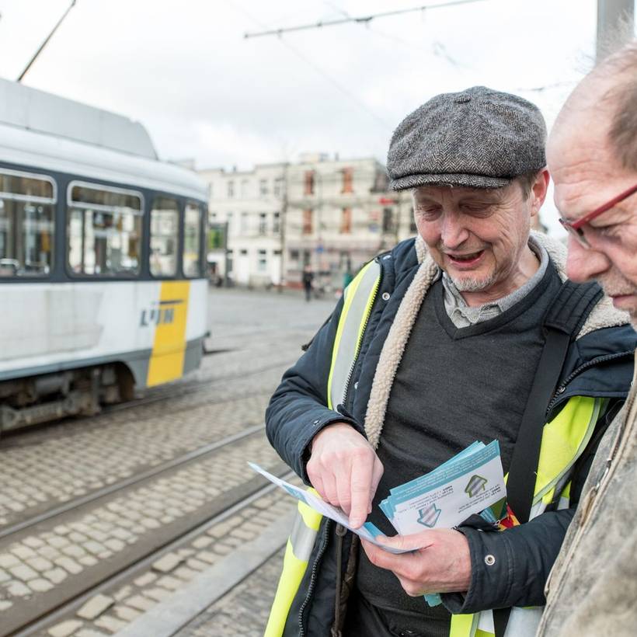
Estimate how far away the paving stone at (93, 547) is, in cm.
438.7
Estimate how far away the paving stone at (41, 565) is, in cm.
412.9
